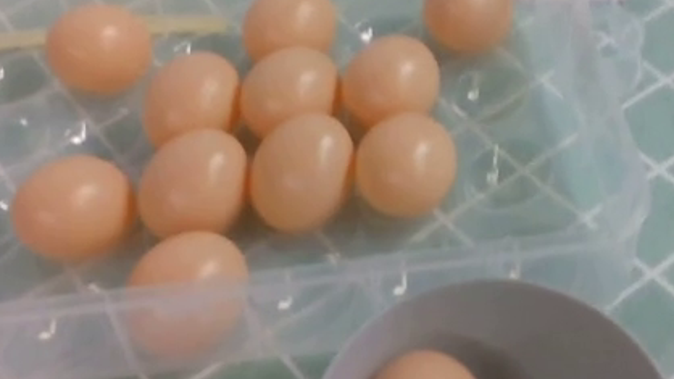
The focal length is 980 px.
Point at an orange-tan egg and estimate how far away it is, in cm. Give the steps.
Location: (468, 5)
Endpoints: (423, 10), (513, 10)
Apparent size = 513 − 423 = 90 px
Actual size ≈ 4.4 cm
Distance from the camera = focal length × actual size / apparent size = 980 × 4.4 / 90 = 47.9 cm
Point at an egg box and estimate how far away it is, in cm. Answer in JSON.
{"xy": [547, 200], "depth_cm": 43.7}
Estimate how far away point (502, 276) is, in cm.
34.7
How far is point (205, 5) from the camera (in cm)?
51.5
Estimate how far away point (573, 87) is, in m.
0.441
